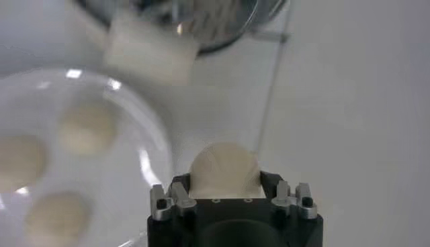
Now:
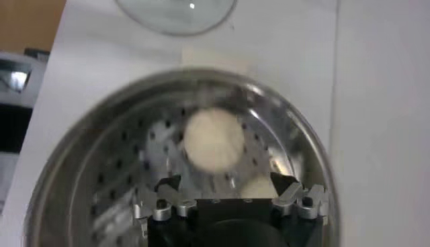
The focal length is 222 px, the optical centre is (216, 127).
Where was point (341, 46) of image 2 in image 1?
out of view
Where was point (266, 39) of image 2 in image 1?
out of view
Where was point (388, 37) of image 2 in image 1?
out of view
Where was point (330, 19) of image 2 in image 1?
out of view
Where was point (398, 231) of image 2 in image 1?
[333, 89]
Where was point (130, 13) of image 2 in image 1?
out of view
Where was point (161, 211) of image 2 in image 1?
on the gripper
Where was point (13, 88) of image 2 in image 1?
out of view
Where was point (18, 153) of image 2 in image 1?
out of view
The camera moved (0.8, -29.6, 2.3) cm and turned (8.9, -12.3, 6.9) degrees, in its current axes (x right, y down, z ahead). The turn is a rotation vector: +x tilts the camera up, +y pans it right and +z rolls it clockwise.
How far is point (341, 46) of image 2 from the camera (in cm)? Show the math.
In image 1: out of view, so can't triangulate
Estimated depth ≈ 53.7 cm
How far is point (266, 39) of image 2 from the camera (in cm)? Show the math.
In image 1: out of view, so can't triangulate
Estimated depth ≈ 49.5 cm
